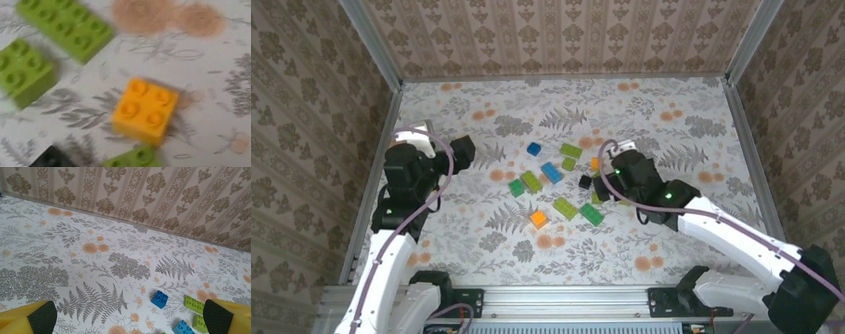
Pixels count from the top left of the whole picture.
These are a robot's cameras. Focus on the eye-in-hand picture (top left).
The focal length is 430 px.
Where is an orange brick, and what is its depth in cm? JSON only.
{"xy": [145, 110], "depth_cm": 26.0}
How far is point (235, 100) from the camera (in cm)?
28.8
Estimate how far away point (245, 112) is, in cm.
28.5
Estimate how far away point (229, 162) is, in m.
0.272
